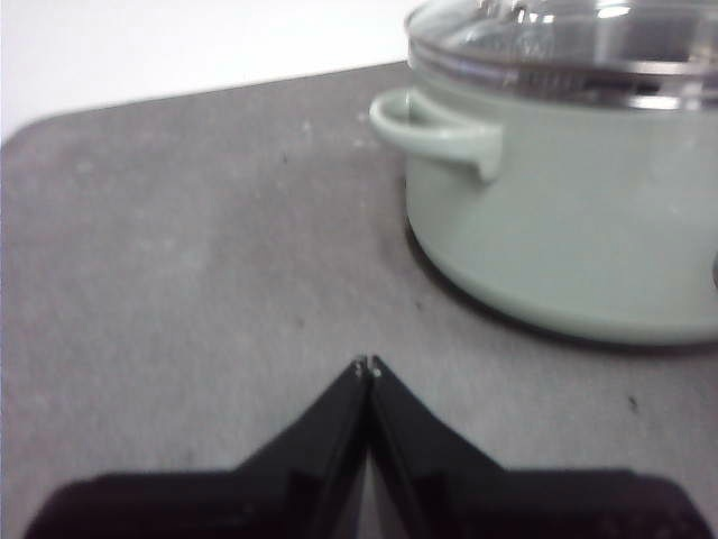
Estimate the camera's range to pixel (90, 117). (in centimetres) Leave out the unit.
66.3
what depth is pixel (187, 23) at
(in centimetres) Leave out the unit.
66.5
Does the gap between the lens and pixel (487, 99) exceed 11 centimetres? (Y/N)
Y.
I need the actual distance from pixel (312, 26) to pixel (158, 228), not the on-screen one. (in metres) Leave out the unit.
0.432
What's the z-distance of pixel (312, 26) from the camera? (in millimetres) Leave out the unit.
704
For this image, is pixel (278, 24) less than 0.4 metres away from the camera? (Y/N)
N.
